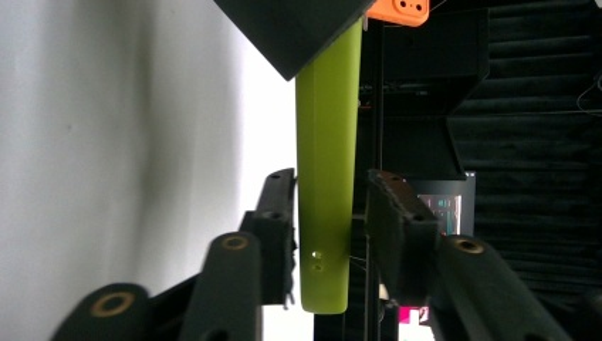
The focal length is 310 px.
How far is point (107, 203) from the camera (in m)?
0.106
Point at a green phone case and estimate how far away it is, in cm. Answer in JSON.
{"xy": [328, 78], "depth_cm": 8.5}
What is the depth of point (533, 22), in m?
1.973
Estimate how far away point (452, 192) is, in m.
1.633
